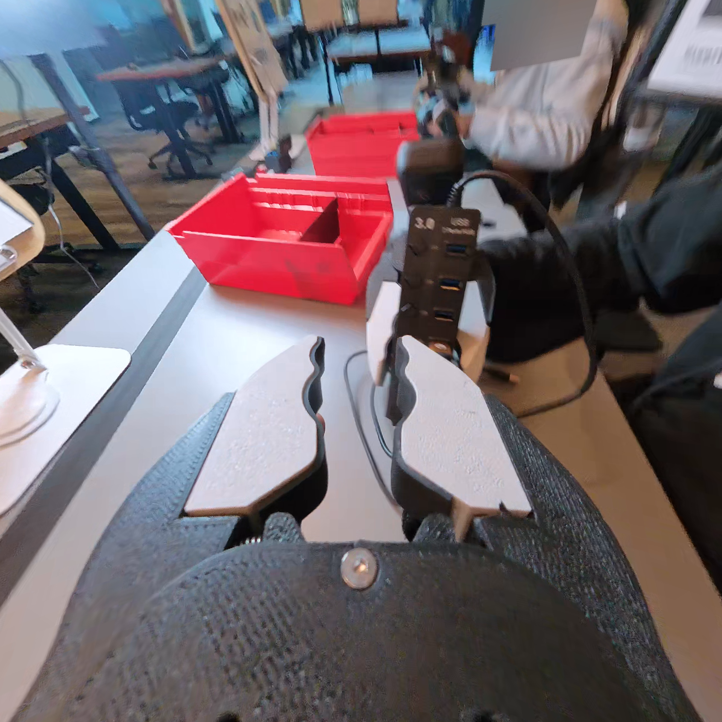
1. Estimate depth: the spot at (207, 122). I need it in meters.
It's 3.90 m away.
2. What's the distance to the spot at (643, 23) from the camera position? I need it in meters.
Depth: 0.67 m.
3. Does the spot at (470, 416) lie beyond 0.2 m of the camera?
No
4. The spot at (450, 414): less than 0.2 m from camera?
Yes
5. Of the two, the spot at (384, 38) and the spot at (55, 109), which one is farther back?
The farther one is the spot at (384, 38).
